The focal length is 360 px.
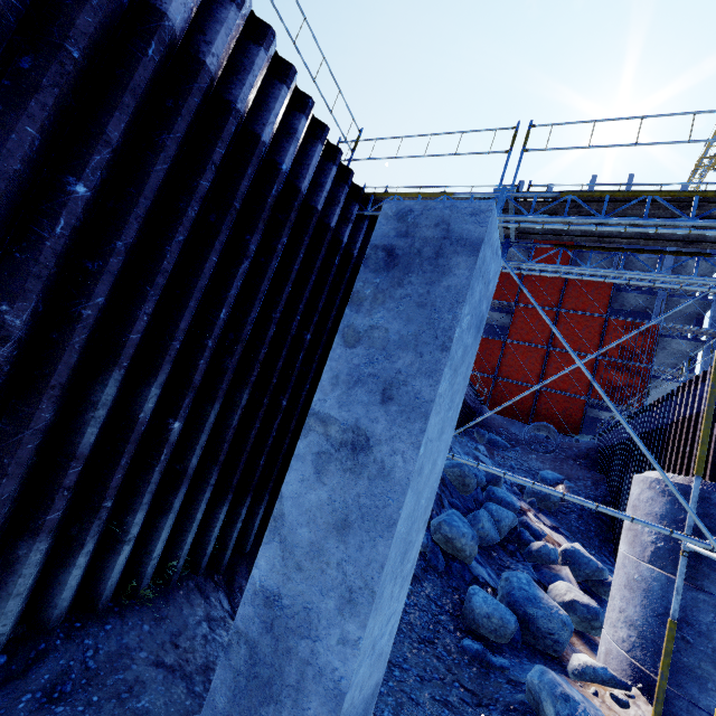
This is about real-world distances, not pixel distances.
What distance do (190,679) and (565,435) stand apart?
31.9 meters

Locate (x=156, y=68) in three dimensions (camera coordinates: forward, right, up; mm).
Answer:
(3648, -2058, 2947)

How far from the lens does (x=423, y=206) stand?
192 cm

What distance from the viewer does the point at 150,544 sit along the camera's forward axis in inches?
190

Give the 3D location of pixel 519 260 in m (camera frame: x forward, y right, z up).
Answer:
(42.81, 19.33, 11.71)

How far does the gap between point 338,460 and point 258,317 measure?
14.7 feet

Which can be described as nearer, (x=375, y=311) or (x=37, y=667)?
(x=375, y=311)

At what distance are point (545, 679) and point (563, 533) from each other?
11.4m

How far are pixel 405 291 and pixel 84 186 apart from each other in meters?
3.40

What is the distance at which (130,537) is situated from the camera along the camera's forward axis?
14.7 ft

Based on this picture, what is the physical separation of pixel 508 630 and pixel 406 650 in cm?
204

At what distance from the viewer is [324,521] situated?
1.63 metres

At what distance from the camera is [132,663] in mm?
3920

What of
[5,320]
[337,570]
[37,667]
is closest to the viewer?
[337,570]

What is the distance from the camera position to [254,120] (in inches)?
192

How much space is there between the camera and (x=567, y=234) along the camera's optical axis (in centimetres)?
661

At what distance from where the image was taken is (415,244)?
1867mm

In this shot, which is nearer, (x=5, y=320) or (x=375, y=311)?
(x=375, y=311)

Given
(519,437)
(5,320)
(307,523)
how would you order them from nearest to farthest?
(307,523) → (5,320) → (519,437)

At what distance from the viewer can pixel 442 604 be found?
6.96 meters

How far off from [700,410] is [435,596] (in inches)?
353

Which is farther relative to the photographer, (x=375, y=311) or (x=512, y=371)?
(x=512, y=371)

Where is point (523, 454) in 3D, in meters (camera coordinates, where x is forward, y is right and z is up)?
(22.52, 10.38, -6.09)
